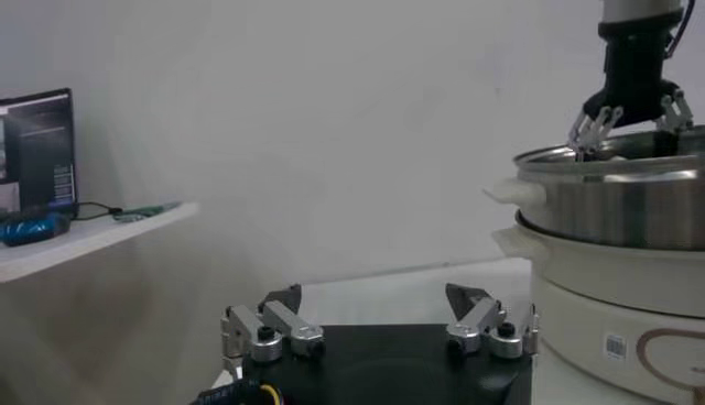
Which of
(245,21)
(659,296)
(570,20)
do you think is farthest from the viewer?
(245,21)

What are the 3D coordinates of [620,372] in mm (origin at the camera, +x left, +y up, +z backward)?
(-238, -150, -322)

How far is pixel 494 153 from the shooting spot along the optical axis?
2.247 feet

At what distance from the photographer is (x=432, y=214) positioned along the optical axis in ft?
2.350

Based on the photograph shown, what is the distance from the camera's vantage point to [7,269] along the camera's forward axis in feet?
1.103

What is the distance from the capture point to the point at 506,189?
0.387 meters

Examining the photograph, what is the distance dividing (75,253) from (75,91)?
534mm

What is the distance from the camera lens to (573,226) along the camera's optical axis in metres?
0.334

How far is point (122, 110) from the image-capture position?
0.744 m

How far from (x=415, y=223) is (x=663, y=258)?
45.8cm

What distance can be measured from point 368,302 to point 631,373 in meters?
0.374

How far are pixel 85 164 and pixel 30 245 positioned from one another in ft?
1.372

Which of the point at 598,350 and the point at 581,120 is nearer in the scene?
the point at 598,350

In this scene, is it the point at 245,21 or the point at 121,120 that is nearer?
the point at 245,21

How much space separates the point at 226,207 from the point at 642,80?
2.295ft

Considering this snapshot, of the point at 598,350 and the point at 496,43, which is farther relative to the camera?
the point at 496,43

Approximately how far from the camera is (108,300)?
816mm

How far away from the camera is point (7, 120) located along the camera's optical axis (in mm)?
705

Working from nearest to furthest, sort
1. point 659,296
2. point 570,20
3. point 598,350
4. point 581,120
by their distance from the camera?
point 659,296 < point 598,350 < point 581,120 < point 570,20

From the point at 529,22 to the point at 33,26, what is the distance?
975mm

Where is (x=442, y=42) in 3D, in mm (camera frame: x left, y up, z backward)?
(-158, 299, -660)

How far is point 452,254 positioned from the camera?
72.6 centimetres

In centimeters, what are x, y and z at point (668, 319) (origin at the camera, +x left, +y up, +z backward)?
(-25.4, -9.3, -29.1)
